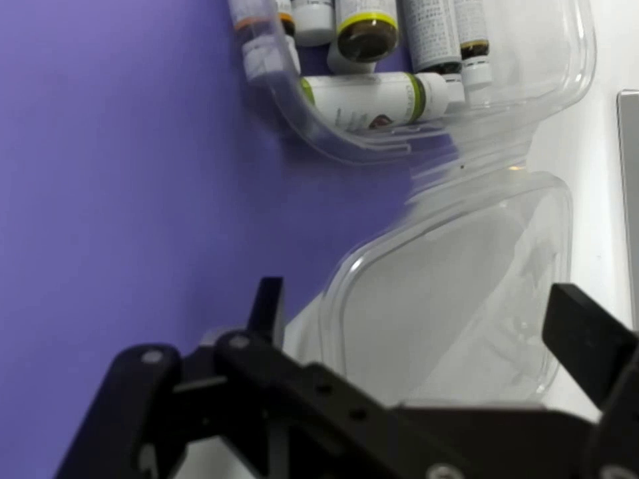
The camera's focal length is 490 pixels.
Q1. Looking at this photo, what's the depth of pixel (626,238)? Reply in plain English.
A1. It's about 0.364 m away.

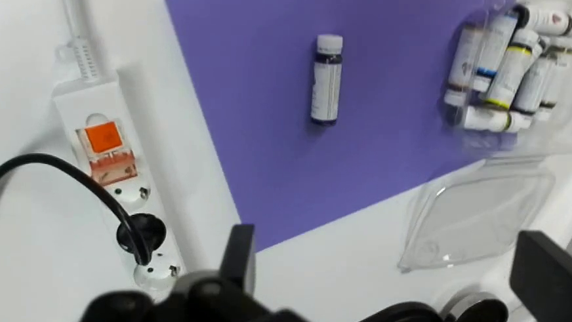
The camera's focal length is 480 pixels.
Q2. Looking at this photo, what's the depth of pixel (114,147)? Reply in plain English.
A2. It's about 0.375 m away.

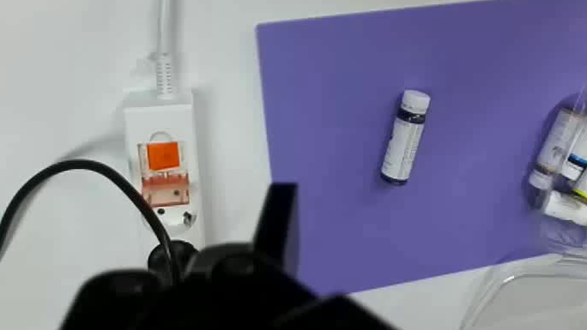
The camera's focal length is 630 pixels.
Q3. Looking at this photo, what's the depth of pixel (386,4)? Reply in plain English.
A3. It's about 0.479 m away.

